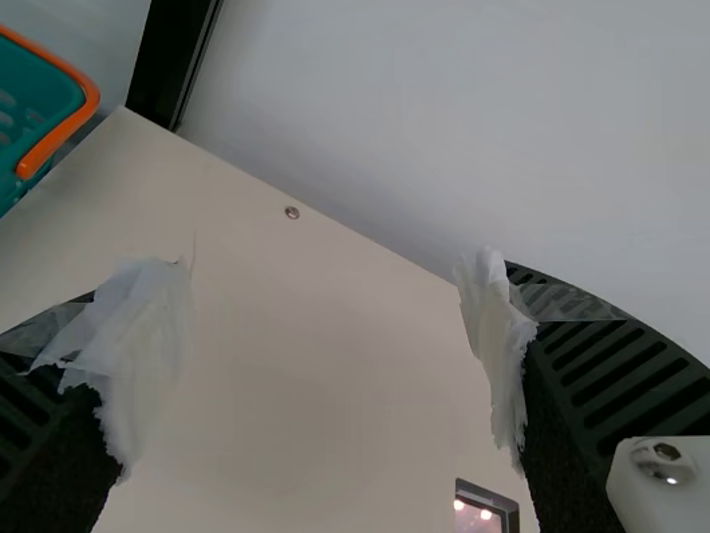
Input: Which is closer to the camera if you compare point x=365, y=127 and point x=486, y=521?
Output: Point x=486, y=521.
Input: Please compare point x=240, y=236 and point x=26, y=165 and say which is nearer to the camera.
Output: Point x=26, y=165.
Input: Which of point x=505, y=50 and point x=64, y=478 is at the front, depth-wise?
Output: Point x=64, y=478.
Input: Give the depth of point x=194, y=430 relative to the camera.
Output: 32.8 centimetres.
